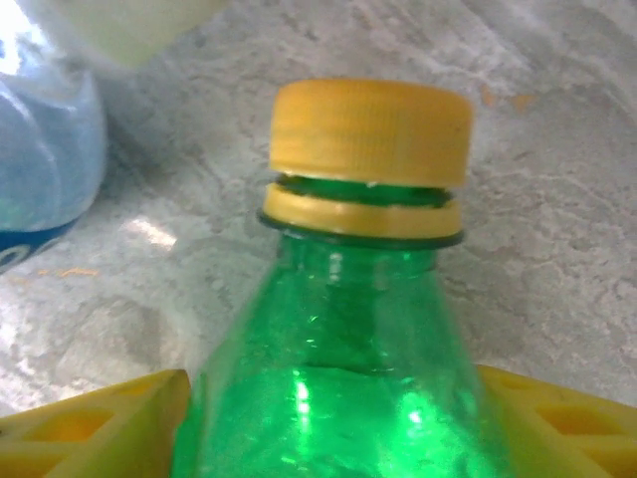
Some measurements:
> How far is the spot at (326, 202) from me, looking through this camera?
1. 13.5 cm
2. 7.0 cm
2
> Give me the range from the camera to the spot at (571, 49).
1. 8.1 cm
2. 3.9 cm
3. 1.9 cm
1
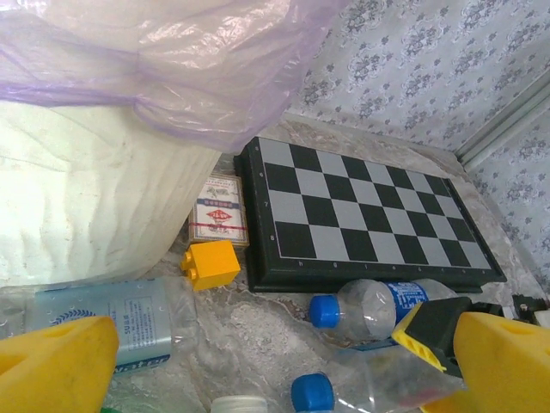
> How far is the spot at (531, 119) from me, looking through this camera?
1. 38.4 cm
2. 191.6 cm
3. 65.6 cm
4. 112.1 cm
3
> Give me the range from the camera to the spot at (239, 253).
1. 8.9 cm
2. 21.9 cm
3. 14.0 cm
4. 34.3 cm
4
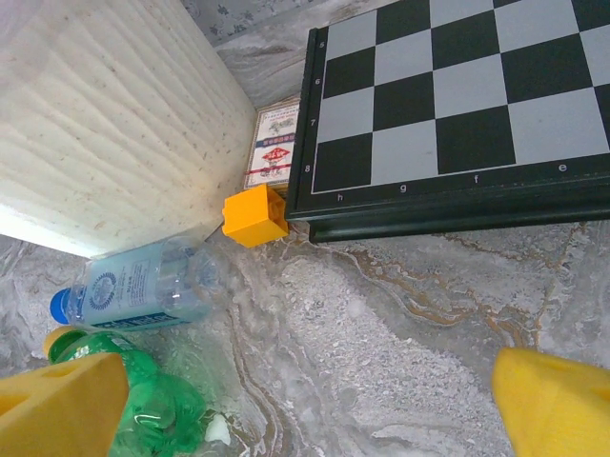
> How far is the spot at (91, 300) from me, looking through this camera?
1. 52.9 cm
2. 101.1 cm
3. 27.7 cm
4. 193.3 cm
3
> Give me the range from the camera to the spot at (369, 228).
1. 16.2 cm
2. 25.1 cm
2
